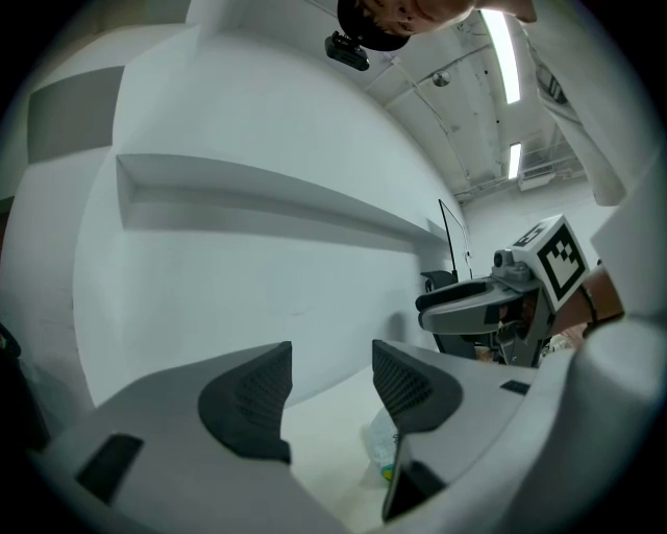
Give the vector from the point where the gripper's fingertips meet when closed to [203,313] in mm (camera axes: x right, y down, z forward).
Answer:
(-382, 89, 259)

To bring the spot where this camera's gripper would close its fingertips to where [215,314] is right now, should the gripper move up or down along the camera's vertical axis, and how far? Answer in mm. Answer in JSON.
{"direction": "down", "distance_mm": 95}

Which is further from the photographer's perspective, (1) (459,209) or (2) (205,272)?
(1) (459,209)

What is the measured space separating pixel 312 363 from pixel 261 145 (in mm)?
775

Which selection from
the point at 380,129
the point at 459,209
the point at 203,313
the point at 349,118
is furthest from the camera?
the point at 459,209

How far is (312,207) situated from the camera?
641 millimetres

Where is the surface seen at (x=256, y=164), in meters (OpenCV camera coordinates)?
(-0.218, -0.287, 0.381)

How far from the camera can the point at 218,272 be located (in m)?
0.420

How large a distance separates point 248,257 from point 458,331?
1.806 ft

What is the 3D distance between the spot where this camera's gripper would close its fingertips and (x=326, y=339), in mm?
547

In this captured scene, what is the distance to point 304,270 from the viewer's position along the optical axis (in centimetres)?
60.6

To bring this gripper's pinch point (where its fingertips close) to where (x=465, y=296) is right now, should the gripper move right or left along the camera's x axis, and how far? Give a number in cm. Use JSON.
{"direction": "right", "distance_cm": 15.4}

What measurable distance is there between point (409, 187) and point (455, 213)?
2.514 metres

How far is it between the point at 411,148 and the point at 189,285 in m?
2.319

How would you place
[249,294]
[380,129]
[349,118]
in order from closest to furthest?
[249,294] → [349,118] → [380,129]

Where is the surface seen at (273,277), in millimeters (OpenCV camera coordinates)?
(-207, 48, 525)

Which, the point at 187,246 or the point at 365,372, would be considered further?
the point at 365,372

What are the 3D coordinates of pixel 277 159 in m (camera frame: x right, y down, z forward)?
(-0.175, -0.335, 0.430)

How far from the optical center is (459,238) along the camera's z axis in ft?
4.399

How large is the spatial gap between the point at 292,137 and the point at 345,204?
34.9cm

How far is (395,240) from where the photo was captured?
1.075 m

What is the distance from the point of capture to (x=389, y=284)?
0.925 meters

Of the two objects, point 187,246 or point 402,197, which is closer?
point 187,246

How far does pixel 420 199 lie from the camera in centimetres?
119.3

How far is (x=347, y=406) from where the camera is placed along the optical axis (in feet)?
1.319

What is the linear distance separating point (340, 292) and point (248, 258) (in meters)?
0.400

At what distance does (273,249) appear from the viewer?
545 mm
